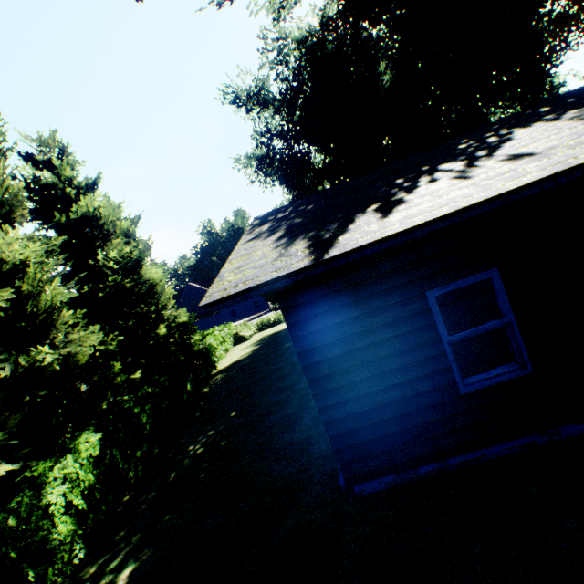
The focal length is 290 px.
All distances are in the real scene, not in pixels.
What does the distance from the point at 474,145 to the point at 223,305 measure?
247 inches

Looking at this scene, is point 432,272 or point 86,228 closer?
point 432,272

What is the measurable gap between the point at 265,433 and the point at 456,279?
6070 mm

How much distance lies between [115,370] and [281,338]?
13042 millimetres

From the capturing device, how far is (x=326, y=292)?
4379 mm

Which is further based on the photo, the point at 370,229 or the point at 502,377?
the point at 502,377

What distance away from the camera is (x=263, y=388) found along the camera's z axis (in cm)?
1143

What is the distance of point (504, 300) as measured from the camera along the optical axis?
416cm

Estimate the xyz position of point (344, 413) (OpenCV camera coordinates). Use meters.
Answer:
(0.80, 1.87, 4.47)

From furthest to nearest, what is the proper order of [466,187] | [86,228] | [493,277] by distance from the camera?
[86,228] > [493,277] > [466,187]

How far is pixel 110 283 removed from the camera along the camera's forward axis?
39.7ft

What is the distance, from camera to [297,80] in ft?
63.4

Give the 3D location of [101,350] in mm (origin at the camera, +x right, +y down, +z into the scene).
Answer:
(-5401, 1671, 8289)

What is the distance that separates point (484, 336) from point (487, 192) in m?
6.88

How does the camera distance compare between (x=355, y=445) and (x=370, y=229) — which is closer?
(x=370, y=229)

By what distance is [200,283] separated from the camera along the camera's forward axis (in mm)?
69625

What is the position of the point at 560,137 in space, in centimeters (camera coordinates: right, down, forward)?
(363, -209, 395)

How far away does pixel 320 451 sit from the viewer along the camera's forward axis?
6.05 m

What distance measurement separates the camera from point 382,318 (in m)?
4.33

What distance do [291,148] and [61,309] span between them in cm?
1981

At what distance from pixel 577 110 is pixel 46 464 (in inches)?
484

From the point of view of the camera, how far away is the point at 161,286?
693 inches

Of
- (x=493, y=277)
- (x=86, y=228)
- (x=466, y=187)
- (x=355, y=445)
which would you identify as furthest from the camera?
(x=86, y=228)
